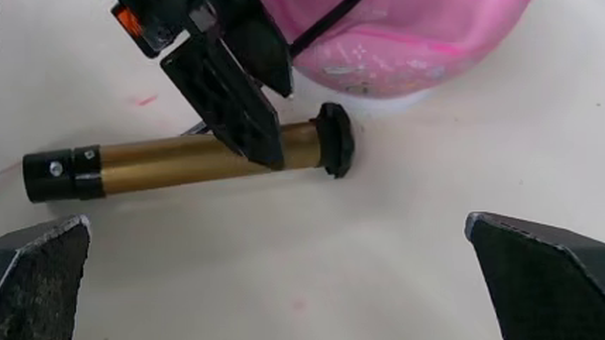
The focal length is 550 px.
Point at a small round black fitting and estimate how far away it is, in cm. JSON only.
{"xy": [333, 123], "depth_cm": 31.0}
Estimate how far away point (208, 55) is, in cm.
22.7
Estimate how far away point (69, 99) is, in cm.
35.4
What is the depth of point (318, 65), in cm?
31.5
